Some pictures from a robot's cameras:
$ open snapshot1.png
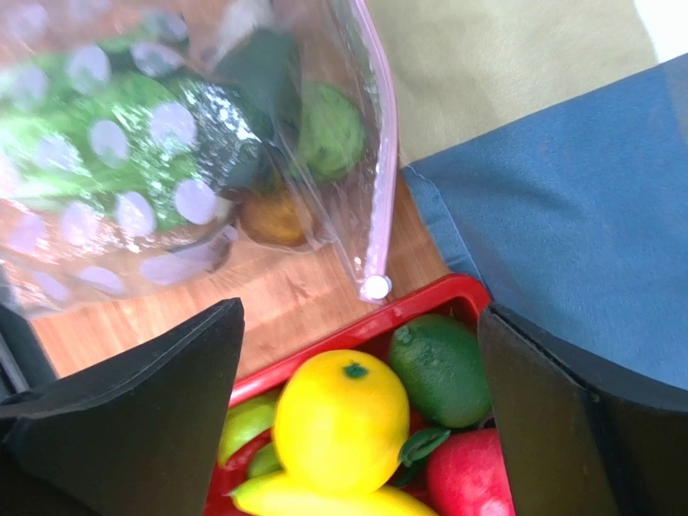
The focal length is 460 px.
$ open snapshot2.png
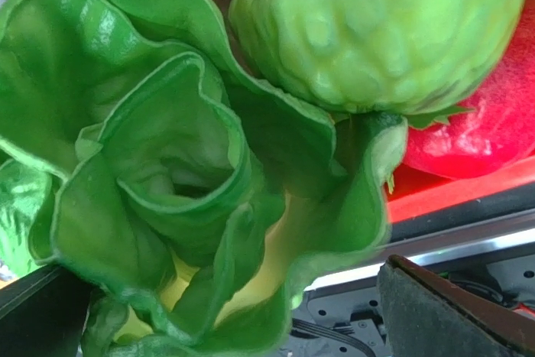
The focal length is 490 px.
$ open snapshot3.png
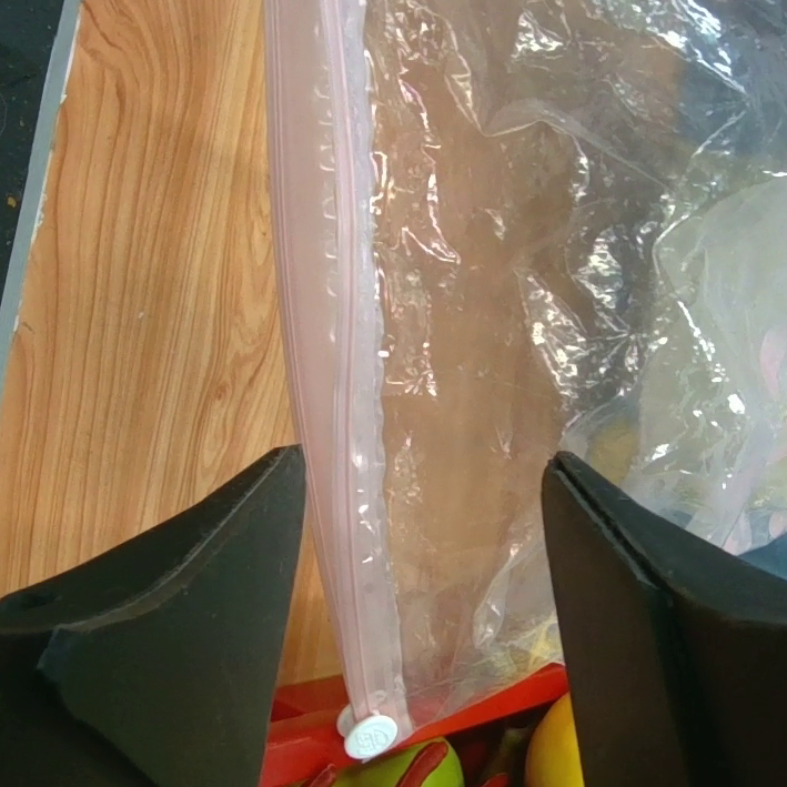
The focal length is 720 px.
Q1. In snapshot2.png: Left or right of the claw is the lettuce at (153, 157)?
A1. Left

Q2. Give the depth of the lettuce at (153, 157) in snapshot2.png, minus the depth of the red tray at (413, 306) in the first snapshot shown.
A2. -179 mm

